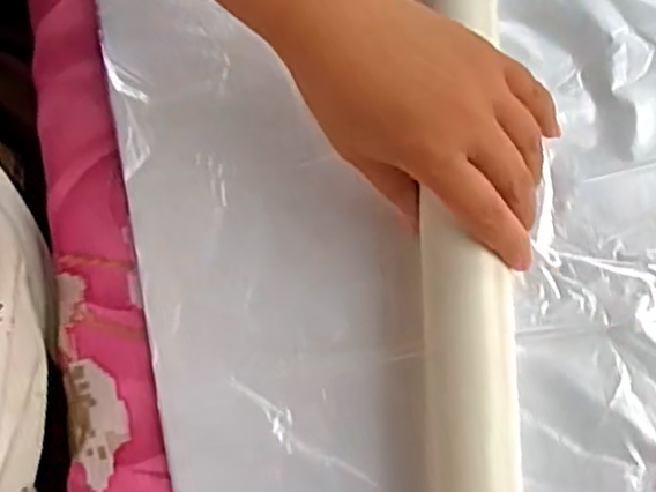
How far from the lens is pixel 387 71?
0.30 meters

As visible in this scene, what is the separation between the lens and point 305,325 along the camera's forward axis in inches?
14.61

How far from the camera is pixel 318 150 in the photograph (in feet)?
1.25

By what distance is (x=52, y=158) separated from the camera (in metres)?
0.40

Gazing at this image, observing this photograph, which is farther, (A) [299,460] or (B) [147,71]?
(B) [147,71]

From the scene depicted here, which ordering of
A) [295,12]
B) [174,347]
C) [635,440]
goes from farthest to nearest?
[174,347] → [635,440] → [295,12]

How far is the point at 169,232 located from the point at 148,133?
5.0 cm

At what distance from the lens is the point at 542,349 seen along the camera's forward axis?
0.35m

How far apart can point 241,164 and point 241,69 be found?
0.155ft

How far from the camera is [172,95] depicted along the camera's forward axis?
0.39 meters

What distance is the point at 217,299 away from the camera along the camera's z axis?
0.38 m

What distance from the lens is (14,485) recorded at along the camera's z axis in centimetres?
36.6

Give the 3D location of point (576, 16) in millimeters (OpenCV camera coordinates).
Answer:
(123, -114, 373)

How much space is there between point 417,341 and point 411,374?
0.59 inches

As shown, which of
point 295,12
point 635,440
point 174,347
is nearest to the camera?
point 295,12

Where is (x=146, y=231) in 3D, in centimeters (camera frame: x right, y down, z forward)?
(-8.4, -0.8, 38.6)

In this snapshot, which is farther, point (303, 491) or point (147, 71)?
point (147, 71)

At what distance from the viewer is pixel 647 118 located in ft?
1.19

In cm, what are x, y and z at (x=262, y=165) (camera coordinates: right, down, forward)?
(-3.1, -3.9, 38.3)

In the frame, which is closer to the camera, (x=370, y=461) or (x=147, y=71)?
(x=370, y=461)

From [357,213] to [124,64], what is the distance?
139 mm

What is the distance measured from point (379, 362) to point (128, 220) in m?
0.14

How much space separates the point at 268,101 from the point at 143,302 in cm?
11.1
